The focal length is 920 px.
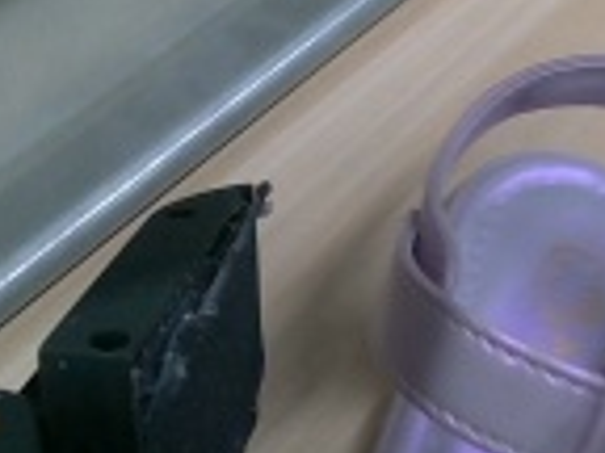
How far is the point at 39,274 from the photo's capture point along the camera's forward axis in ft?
0.604

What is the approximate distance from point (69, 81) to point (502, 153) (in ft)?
0.320

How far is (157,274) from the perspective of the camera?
0.284 feet

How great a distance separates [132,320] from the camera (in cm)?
7.9

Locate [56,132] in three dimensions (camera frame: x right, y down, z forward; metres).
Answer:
(-0.051, -0.020, 0.201)

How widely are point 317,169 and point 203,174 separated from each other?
0.024 meters

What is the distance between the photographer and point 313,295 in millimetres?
190

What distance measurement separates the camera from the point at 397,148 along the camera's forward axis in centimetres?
20.7

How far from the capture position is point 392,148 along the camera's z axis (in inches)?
8.16

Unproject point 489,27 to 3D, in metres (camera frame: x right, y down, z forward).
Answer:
(0.048, -0.051, 0.226)

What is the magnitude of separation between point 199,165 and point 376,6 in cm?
5.8

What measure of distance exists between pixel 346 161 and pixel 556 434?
0.087 m

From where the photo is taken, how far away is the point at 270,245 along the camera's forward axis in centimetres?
19.5

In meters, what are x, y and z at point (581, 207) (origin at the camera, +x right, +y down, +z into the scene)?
(0.059, -0.004, 0.187)

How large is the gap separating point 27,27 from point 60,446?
159 millimetres

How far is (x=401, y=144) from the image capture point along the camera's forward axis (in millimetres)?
208

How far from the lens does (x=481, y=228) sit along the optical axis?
185 mm
